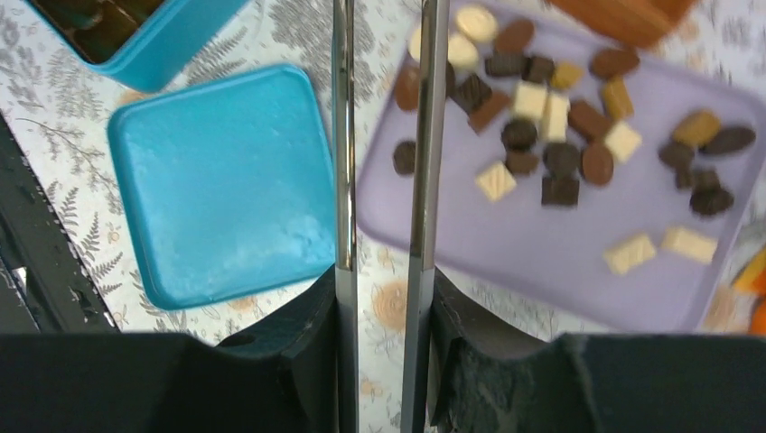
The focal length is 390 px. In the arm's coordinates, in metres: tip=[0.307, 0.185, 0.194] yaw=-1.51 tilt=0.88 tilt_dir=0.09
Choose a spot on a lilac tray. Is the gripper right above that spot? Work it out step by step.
Lilac tray: pixel (530, 247)
Spot straight below the gripper: (395, 244)
Gap right in the image ≈ 0.113 m
Gap up in the image ≈ -0.003 m
Image right, in the arm's axes = (cos(yaw), sin(yaw)) = (cos(-1.51), sin(-1.51)) = (0.061, -0.998)
Image up, in the arm's axes = (-sin(yaw), cos(yaw)) = (0.998, 0.061)
Move = gap right × image right + gap up × image up = 0.113 × (0.061, -0.998) + (-0.003) × (0.998, 0.061) = (0.004, -0.113) m
Goal = tip + move = (0.307, 0.185) + (0.004, -0.113) = (0.311, 0.072) m
Distance to move = √(0.004² + (-0.113)²) = 0.113 m
Lined up (within 0.02 m)? 0.113 ≥ 0.02, so no
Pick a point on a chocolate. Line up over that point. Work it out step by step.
Chocolate: pixel (519, 131)
Spot straight below the gripper: (395, 244)
Gap right in the image ≈ 0.101 m
Gap up in the image ≈ 0.092 m
Image right, in the arm's axes = (cos(yaw), sin(yaw)) = (cos(-1.51), sin(-1.51)) = (0.061, -0.998)
Image up, in the arm's axes = (-sin(yaw), cos(yaw)) = (0.998, 0.061)
Move = gap right × image right + gap up × image up = 0.101 × (0.061, -0.998) + 0.092 × (0.998, 0.061) = (0.098, -0.095) m
Goal = tip + move = (0.307, 0.185) + (0.098, -0.095) = (0.405, 0.090) m
Distance to move = √(0.098² + (-0.095)²) = 0.136 m
Already lined up (within 0.02 m)? 0.136 ≥ 0.02, so no
